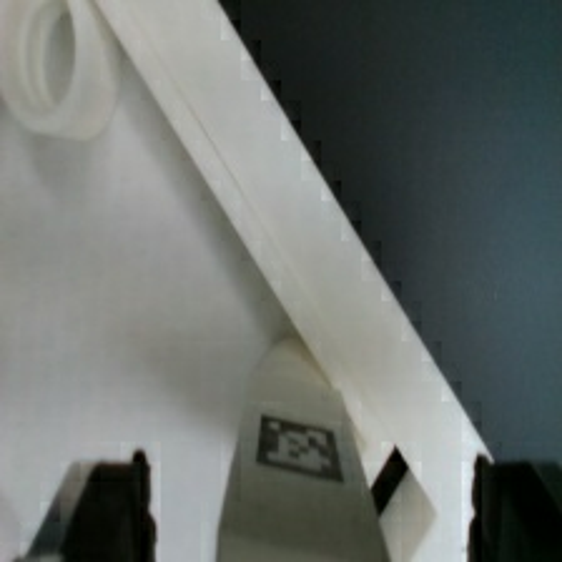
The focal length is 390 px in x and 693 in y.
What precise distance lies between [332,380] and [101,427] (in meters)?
0.098

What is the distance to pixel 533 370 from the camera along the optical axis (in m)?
0.158

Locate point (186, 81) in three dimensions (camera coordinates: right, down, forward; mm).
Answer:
(-32, -35, 128)

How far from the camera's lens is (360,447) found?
5.29 inches

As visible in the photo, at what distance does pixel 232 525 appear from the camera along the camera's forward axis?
0.237ft

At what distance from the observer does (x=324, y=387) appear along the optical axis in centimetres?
13.0

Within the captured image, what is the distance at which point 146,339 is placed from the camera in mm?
160

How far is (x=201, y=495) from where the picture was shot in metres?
0.164

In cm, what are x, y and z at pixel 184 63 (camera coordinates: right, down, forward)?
(-3.2, -3.8, 12.8)

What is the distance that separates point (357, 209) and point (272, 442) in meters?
0.078

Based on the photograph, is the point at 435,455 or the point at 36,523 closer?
the point at 435,455

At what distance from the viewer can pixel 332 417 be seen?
0.371 feet

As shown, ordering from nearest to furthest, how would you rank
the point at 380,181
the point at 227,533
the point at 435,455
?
1. the point at 227,533
2. the point at 435,455
3. the point at 380,181

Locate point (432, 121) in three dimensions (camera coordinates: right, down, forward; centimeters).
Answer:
(5.7, -3.3, 15.3)

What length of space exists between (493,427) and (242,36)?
0.133 metres

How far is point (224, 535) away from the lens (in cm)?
7.3

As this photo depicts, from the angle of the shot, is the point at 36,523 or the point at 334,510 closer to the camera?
the point at 334,510

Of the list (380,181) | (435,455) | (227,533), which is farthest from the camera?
(380,181)

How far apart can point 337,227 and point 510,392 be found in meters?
0.087

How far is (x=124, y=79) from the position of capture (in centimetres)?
15.2

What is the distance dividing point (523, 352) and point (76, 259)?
0.179m

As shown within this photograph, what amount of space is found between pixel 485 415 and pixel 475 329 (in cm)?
2.0

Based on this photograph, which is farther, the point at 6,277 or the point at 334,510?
the point at 6,277
